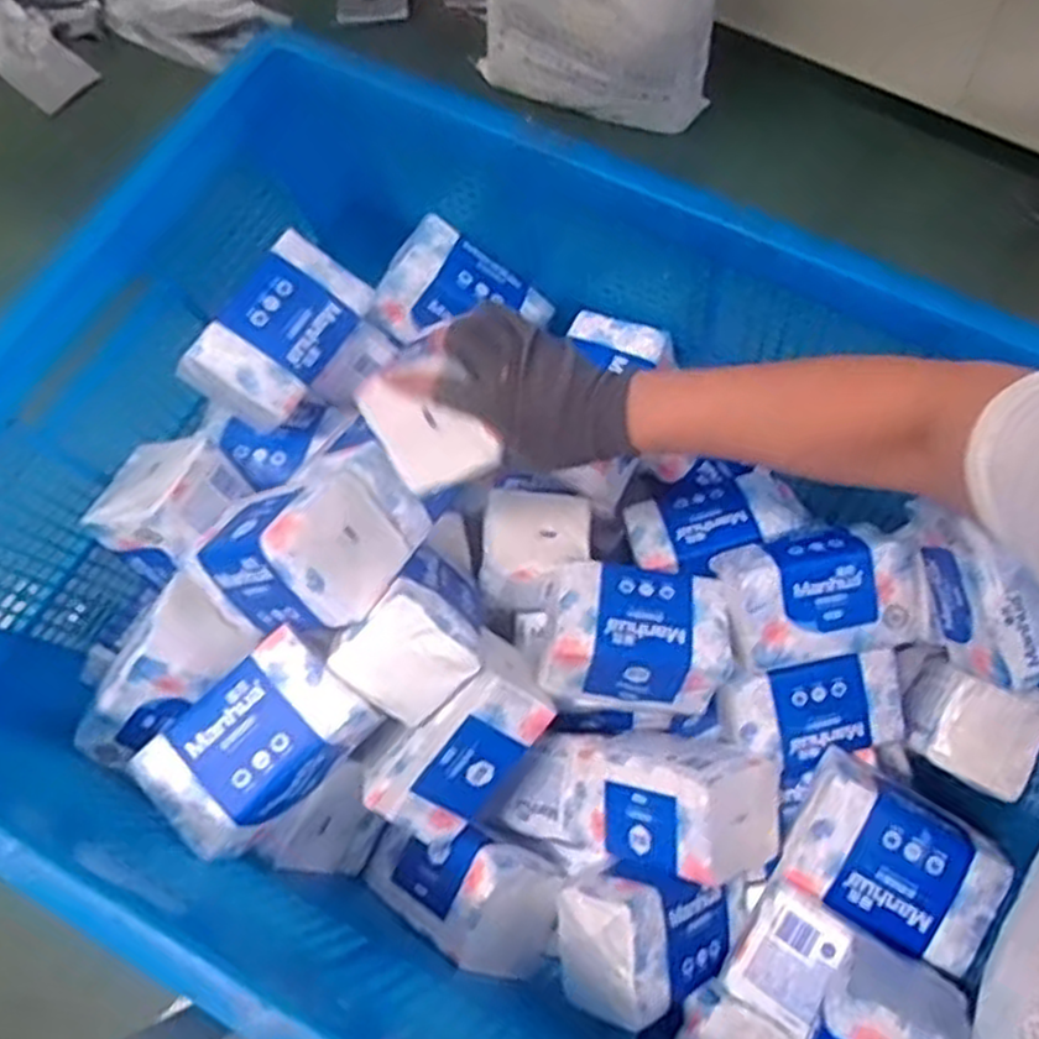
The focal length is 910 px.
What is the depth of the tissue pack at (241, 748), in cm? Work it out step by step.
Edge pixels: (200, 698), (351, 870)
Actual size ~ 16.7 cm
Size in the image = sqrt((351 - 200)**2 + (870 - 698)**2) = 229 px
Distance = focal length * actual size / size in the image = 910 * 16.7 / 229 = 66.4 cm
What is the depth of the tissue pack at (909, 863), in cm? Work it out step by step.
Edge pixels: (798, 811), (992, 926)
Actual size ~ 16.6 cm
Size in the image = sqrt((992 - 798)**2 + (926 - 811)**2) = 226 px
Distance = focal length * actual size / size in the image = 910 * 16.6 / 226 = 66.8 cm
